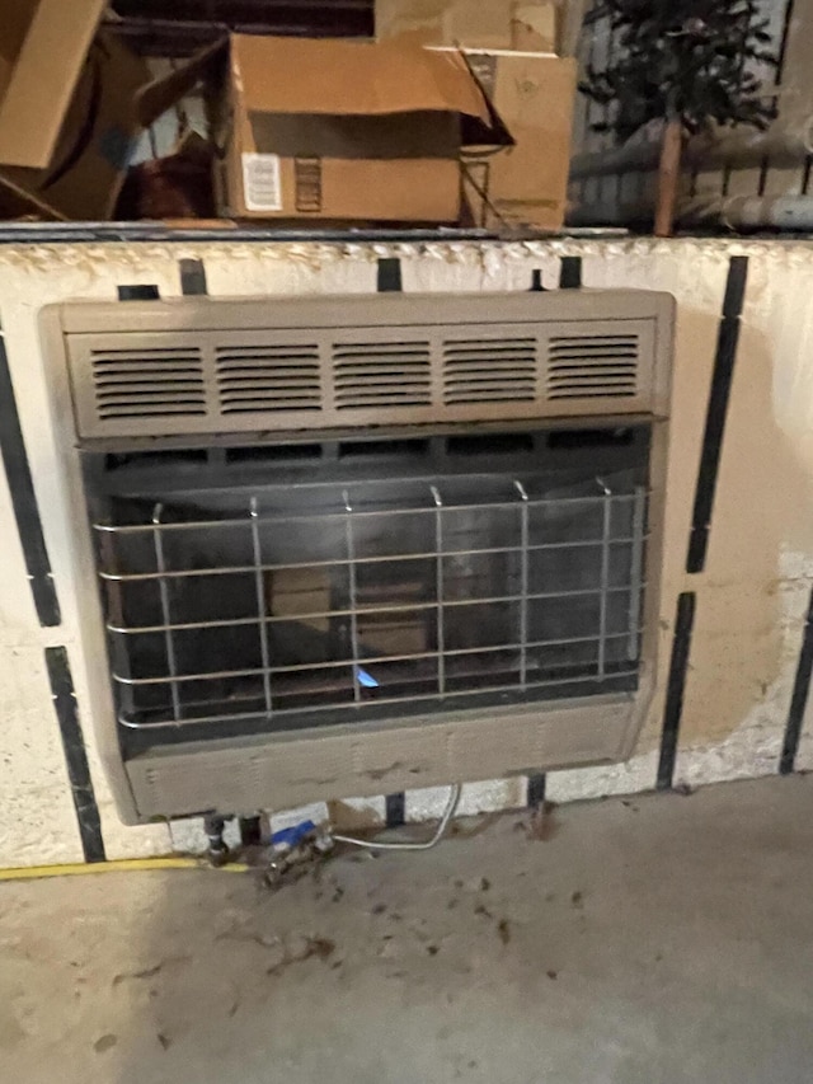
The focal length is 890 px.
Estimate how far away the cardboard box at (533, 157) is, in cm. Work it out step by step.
Edges: (523, 55), (516, 230)
Real span ≈ 26.2 cm
Apparent span = √((523 - 516)² + (230 - 55)²) = 175 px
Depth = focal length × real span / apparent span = 890 × 26.2 / 175 = 133.2 cm
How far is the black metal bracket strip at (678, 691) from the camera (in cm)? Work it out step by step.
Edges: (688, 591), (663, 790)
Real span ≈ 34.1 cm
Apparent span = √((688 - 663)² + (790 - 591)²) = 201 px
Depth = focal length × real span / apparent span = 890 × 34.1 / 201 = 151.0 cm
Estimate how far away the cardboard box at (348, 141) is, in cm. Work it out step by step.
Edges: (219, 132), (512, 141)
Real span ≈ 38.8 cm
Apparent span = √((512 - 219)² + (141 - 132)²) = 293 px
Depth = focal length × real span / apparent span = 890 × 38.8 / 293 = 117.9 cm
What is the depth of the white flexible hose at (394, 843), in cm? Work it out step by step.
Edges: (332, 842), (462, 791)
Real span ≈ 23.3 cm
Apparent span = √((462 - 332)² + (842 - 791)²) = 140 px
Depth = focal length × real span / apparent span = 890 × 23.3 / 140 = 148.1 cm
